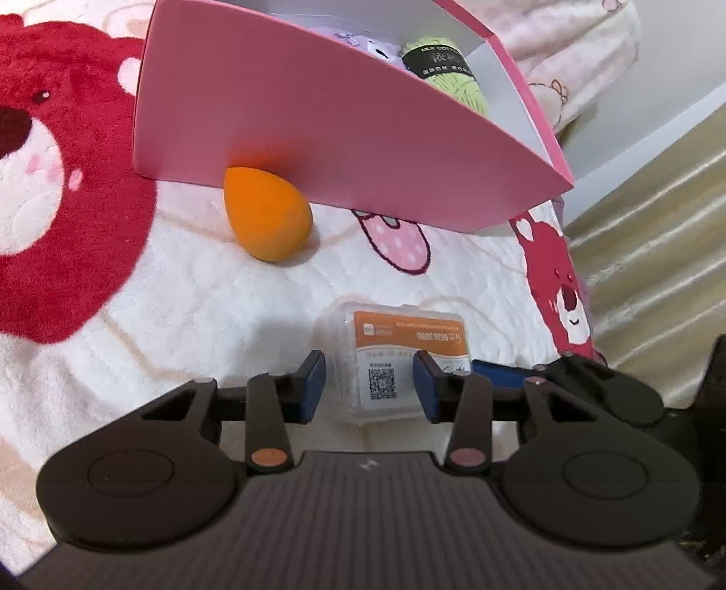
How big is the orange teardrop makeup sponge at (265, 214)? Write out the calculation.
True size ≈ 4.1 cm
Opposite edges: (257, 258), (273, 174)
Size in pixels = sqrt((273 - 257)^2 + (258 - 174)^2) = 86 px
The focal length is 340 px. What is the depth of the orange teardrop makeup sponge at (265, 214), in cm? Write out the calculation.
Distance from the camera = focal length * true size / size in pixels = 340 * 4.1 / 86 = 16.2 cm
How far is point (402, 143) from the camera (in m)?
0.16
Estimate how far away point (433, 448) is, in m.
0.19
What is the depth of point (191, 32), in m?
0.08
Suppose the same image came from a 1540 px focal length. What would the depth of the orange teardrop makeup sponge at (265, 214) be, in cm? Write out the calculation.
Distance from the camera = focal length * true size / size in pixels = 1540 * 4.1 / 86 = 73.4 cm
